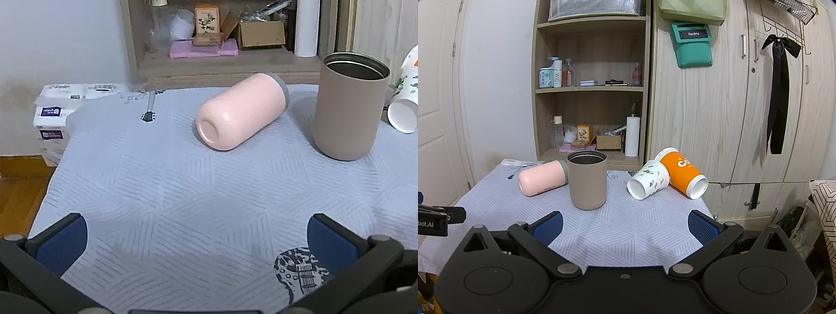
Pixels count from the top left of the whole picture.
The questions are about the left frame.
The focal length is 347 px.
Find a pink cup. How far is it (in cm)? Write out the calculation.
Position in the image: (242, 110)
Edges: (228, 88), (255, 133)
Apparent size = √((255 − 228)² + (133 − 88)²) = 52 px
Physical size ≈ 5.9 cm
Distance = focal length × physical size ÷ apparent size = 347 × 5.9 ÷ 52 = 39.4 cm
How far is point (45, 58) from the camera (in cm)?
117.2
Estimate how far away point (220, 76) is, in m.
0.79
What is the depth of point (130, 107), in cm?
48.6
